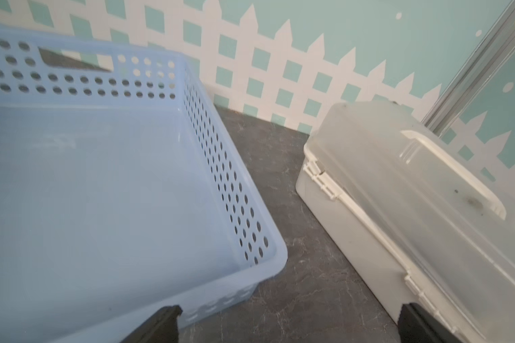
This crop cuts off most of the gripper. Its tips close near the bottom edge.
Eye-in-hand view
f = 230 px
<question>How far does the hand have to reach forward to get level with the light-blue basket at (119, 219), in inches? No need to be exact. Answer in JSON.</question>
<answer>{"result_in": 5}</answer>
